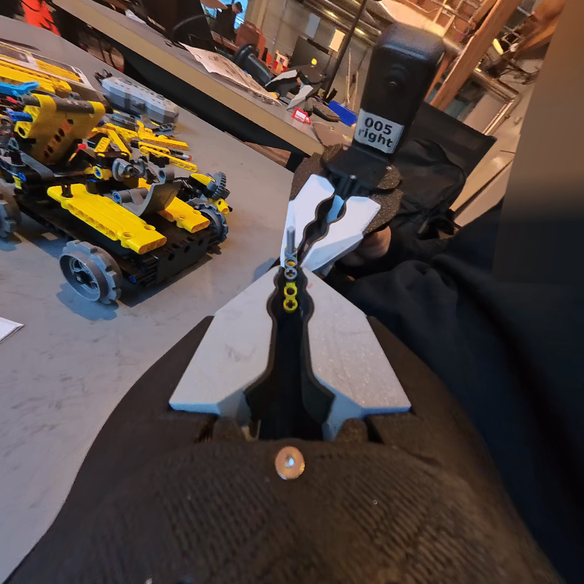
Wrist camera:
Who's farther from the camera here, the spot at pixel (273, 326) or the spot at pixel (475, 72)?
spot at pixel (475, 72)
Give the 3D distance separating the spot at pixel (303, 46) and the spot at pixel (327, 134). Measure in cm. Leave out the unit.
624.4
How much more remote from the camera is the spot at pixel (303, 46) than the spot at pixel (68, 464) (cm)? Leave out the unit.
478.7
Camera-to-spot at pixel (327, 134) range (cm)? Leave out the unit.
58.9
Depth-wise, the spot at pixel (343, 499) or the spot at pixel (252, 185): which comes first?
spot at pixel (343, 499)
